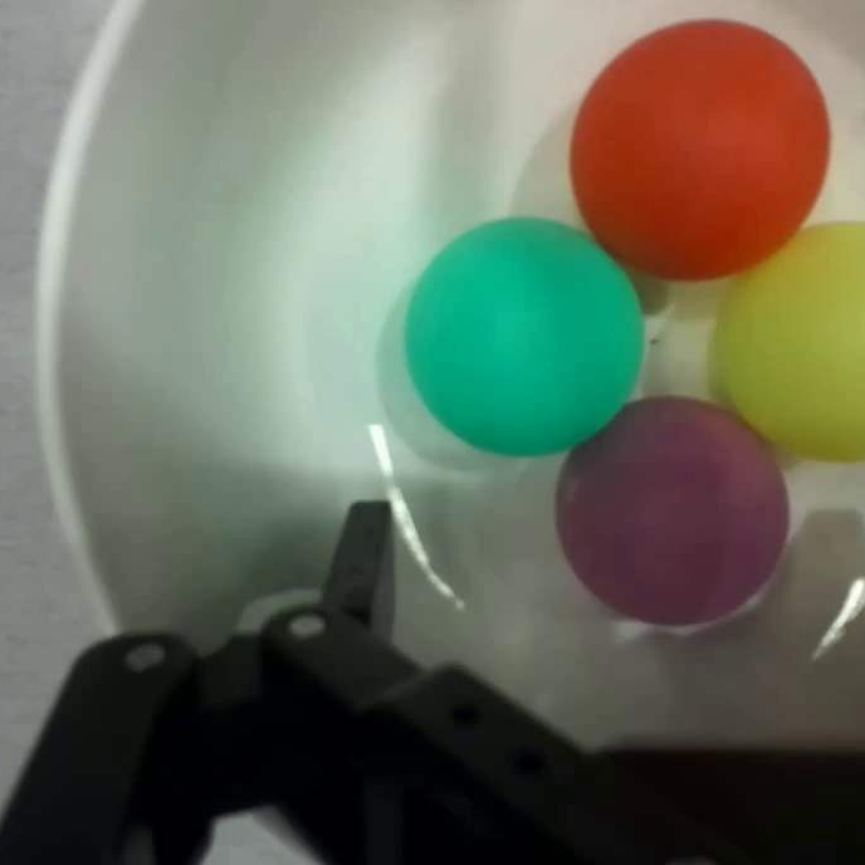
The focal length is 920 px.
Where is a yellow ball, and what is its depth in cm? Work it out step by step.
Location: (845, 342)
Edges: (842, 223), (842, 462)
Span in the image = 462 − 223 = 239 px
Physical span ≈ 3.9 cm
Distance from the camera = focal length × physical span ÷ span in the image = 920 × 3.9 ÷ 239 = 15.0 cm
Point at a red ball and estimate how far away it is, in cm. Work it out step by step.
Location: (699, 148)
Edges: (700, 20), (700, 280)
Span in the image = 280 − 20 = 260 px
Physical span ≈ 3.9 cm
Distance from the camera = focal length × physical span ÷ span in the image = 920 × 3.9 ÷ 260 = 13.8 cm
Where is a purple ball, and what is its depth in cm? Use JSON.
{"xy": [672, 513], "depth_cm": 15.4}
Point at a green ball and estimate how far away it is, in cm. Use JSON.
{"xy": [522, 336], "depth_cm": 14.1}
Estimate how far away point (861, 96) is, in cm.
15.9
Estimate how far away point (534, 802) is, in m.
0.080
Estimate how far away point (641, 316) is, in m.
0.152
